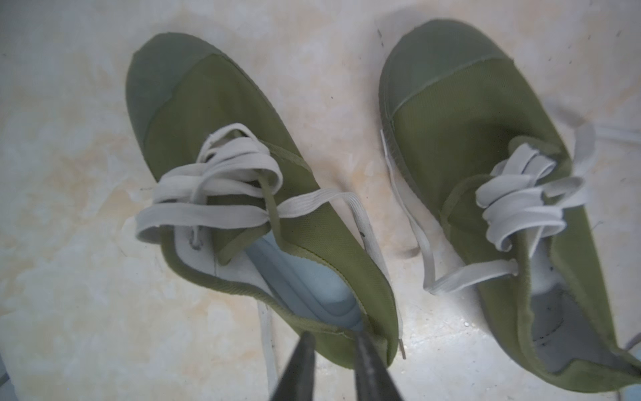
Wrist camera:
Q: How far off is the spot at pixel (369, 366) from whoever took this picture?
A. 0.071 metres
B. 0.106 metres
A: A.
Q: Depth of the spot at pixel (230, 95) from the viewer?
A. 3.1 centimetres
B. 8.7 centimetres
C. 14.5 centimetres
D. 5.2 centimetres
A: C.
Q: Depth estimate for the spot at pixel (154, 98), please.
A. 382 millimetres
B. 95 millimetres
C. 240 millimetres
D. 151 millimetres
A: D.
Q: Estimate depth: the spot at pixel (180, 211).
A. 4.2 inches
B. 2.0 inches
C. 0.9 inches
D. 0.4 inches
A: A.
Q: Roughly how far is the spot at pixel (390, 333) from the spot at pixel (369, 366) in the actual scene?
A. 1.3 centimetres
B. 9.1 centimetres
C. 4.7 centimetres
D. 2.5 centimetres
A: B.
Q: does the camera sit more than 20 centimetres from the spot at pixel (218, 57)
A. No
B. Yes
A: A.
